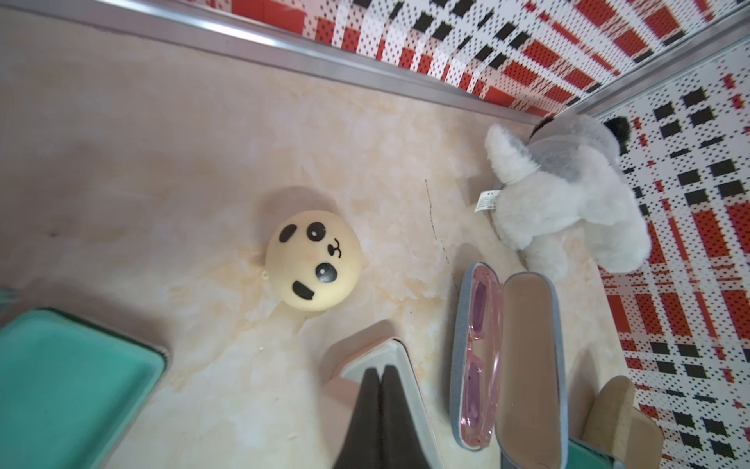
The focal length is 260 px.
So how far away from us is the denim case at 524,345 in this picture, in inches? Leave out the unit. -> 9.8
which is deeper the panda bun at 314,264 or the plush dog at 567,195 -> plush dog
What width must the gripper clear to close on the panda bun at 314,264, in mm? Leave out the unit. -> 66
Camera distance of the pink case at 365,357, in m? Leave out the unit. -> 0.214
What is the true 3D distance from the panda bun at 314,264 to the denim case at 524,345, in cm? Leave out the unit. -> 21.2
